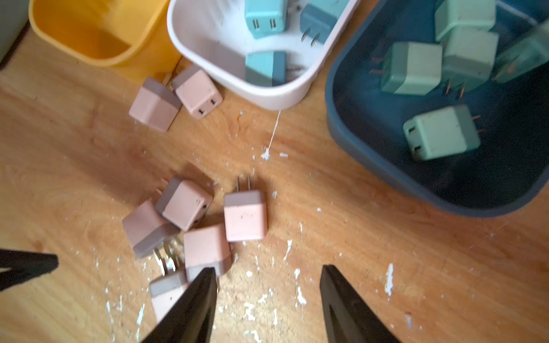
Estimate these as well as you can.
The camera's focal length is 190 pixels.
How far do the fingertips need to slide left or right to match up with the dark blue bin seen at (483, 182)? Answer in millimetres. 182 to the right
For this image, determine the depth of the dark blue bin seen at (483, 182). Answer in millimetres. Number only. 164
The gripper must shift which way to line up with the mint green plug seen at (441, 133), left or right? right
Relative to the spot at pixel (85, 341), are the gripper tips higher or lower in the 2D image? higher
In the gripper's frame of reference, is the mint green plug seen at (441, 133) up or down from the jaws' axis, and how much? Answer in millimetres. 35 up
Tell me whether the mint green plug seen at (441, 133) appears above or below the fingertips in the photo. above
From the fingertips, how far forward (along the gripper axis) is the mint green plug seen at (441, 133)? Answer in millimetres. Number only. 109
